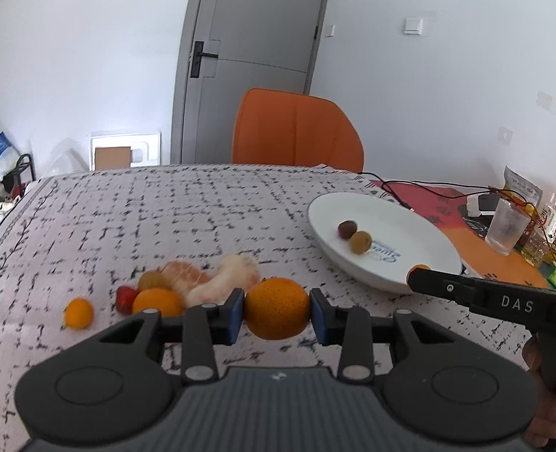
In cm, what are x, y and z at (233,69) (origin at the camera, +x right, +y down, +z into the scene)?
(-26.9, -95.8, 142.3)

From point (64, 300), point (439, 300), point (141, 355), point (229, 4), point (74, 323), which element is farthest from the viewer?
point (229, 4)

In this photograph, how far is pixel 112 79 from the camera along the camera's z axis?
1.17m

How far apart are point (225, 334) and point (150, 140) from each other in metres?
1.65

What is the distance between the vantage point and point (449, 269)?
267 millimetres

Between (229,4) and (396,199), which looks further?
(229,4)

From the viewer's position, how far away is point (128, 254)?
0.24 meters

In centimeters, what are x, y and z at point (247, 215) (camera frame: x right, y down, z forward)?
(-4.0, -1.3, 34.3)

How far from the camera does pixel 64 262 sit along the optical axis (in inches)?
8.07

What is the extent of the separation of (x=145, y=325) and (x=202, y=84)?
1643mm

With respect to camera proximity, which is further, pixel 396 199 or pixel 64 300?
pixel 396 199

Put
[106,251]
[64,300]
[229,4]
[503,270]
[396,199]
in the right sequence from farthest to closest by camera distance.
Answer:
[229,4] → [396,199] → [503,270] → [106,251] → [64,300]

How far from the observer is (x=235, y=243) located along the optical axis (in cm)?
29.1

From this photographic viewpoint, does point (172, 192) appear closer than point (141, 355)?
No

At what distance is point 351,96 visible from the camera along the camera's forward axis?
1.29 m

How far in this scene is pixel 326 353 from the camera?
18.9 cm

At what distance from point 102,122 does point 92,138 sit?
11.0 centimetres

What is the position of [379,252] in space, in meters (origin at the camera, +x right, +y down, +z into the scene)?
(0.129, 0.033, 0.322)

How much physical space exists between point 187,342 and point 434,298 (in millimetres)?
288

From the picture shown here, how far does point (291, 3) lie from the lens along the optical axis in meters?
1.29

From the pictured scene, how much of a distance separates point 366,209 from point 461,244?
0.739 feet

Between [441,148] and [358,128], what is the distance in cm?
52.4

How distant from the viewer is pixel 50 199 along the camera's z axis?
299 millimetres
